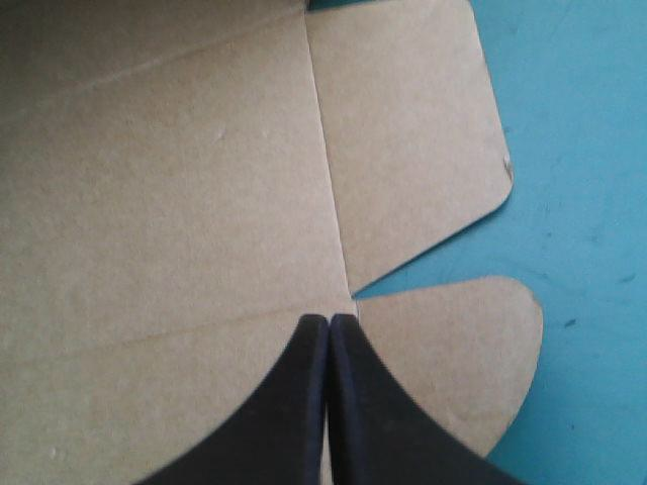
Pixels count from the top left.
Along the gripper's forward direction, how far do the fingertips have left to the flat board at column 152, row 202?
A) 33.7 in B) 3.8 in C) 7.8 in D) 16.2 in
C)
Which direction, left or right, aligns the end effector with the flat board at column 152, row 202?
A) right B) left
B)
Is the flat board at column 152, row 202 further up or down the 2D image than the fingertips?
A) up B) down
A)
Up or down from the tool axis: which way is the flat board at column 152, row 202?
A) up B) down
B)
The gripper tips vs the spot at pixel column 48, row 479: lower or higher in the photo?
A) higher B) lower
A)
